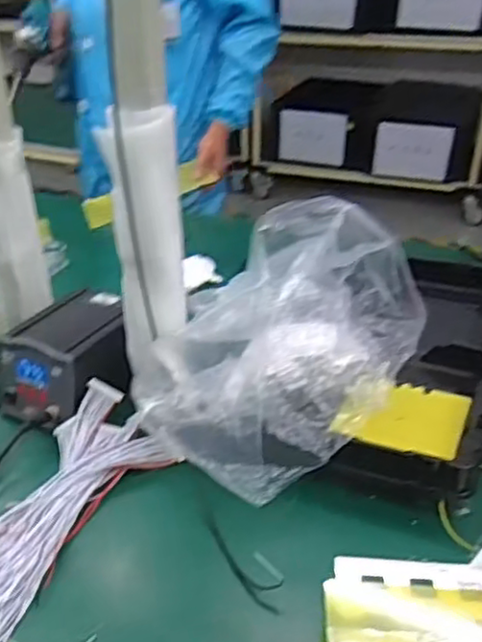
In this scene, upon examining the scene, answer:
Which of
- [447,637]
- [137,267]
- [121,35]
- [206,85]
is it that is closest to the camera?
[447,637]

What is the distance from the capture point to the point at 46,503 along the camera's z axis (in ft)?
2.224

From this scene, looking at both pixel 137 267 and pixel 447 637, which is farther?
pixel 137 267

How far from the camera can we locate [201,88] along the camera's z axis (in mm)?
1489

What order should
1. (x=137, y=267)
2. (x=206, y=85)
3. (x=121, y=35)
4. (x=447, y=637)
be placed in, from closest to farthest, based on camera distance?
(x=447, y=637)
(x=121, y=35)
(x=137, y=267)
(x=206, y=85)

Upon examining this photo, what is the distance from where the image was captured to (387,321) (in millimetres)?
798

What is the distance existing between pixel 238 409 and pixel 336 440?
10.7 cm

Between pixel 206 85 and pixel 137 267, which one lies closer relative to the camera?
pixel 137 267

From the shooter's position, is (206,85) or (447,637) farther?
(206,85)

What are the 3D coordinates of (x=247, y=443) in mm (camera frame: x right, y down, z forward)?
(5, 121, 653)

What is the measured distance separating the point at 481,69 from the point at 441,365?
1996 millimetres

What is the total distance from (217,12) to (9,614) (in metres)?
1.181

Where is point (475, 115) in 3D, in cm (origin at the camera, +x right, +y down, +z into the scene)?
(79.6, -67.4, 263.7)

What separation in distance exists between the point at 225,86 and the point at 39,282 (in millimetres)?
740

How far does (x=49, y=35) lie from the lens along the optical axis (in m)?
1.486

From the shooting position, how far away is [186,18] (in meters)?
1.424

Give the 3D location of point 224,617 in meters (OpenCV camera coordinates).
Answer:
(-0.017, 0.305, 0.660)

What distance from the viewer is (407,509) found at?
714 mm

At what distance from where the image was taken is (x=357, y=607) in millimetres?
450

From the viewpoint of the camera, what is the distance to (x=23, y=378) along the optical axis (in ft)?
2.713

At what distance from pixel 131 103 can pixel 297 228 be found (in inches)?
7.62

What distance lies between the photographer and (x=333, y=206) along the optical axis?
0.711m

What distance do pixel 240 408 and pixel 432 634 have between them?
315mm
